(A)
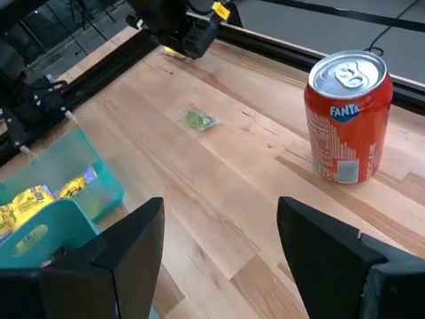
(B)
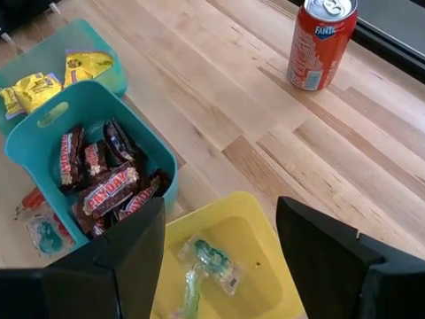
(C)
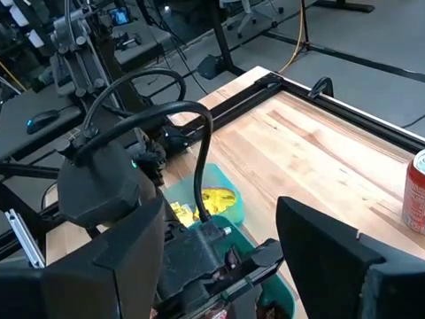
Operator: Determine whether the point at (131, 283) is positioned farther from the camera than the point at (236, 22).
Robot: No
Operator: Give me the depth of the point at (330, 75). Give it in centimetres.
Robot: Roughly 231.2 cm
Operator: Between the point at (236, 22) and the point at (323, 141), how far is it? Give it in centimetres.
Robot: Roughly 343.3 cm
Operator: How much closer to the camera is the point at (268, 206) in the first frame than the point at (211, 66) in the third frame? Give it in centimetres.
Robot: 263.5 cm
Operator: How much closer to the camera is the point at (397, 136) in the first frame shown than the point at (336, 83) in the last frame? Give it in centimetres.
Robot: 188.8 cm
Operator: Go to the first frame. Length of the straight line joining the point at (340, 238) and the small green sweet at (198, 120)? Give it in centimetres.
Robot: Roughly 37.8 cm
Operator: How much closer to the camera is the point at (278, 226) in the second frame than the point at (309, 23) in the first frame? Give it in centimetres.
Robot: 189.0 cm
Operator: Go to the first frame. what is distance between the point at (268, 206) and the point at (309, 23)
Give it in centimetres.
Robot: Roughly 203.3 cm
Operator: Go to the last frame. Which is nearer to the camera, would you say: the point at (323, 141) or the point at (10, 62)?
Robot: The point at (323, 141)
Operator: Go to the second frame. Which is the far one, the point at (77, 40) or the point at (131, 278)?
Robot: The point at (77, 40)
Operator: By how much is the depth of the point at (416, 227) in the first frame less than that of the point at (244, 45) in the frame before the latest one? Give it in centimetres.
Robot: 20.5 cm
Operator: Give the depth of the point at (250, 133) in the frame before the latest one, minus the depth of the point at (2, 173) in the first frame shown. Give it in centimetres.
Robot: -11.9 cm
